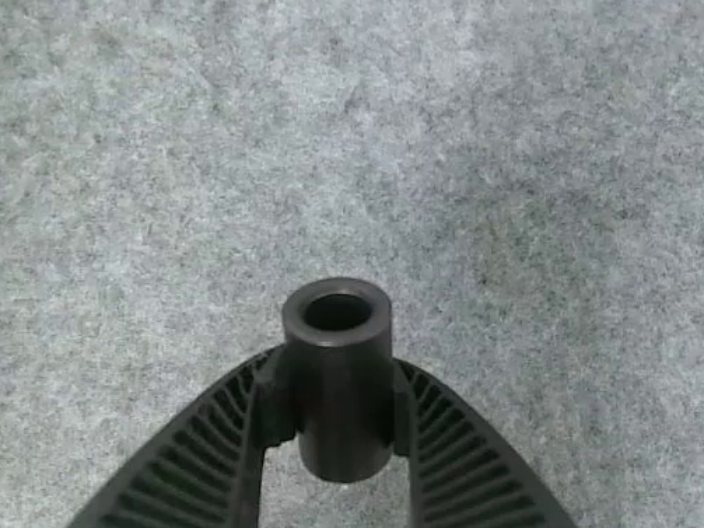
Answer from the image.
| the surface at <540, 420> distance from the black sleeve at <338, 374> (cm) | 13.3 |
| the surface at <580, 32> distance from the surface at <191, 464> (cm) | 21.7 |
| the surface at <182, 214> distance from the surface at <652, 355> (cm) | 17.9 |
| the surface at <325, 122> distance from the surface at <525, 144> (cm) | 7.6 |
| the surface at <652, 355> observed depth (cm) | 22.2 |
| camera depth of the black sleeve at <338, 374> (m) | 0.113 |
